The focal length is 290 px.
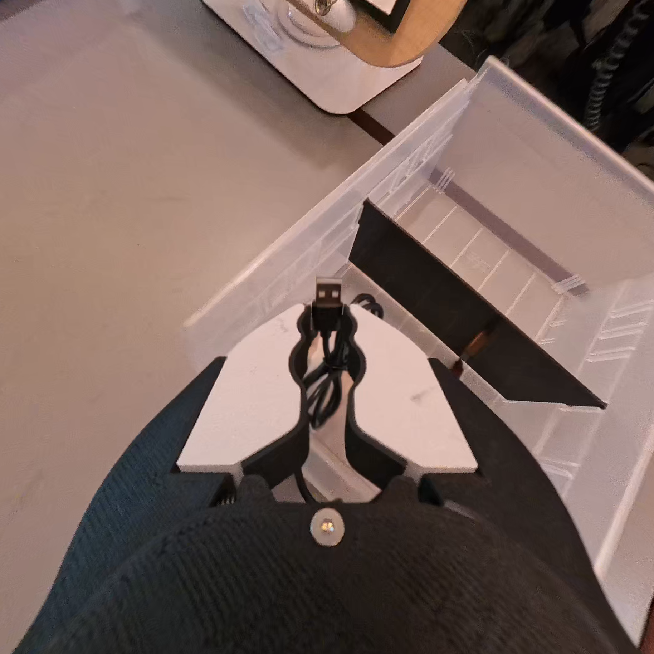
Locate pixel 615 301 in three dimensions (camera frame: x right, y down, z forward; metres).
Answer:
(0.236, -0.022, 0.237)

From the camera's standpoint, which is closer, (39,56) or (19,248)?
(19,248)

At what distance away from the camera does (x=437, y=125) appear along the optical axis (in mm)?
206

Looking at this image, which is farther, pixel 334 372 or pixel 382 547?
pixel 334 372

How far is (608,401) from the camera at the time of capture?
0.593 ft

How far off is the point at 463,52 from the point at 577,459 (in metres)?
1.96

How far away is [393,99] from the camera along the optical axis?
0.32 m

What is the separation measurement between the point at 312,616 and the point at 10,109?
1.368 ft

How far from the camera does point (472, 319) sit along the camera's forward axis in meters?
0.20

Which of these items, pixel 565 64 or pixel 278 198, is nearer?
pixel 278 198

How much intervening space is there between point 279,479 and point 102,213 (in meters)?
0.28

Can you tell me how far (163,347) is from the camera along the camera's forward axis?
22.3cm

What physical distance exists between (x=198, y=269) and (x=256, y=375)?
0.619 feet

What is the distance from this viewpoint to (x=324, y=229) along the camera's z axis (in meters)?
0.17

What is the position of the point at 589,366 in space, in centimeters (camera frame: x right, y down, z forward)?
(19.1, 2.8, 21.0)

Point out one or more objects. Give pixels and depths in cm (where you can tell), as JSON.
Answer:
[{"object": "clear plastic bin", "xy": [541, 242]}, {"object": "black divider", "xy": [448, 309], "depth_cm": 21.3}, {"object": "black USB cable", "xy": [327, 306]}]

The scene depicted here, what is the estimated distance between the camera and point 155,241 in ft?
0.80

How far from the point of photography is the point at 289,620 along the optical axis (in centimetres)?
4.1
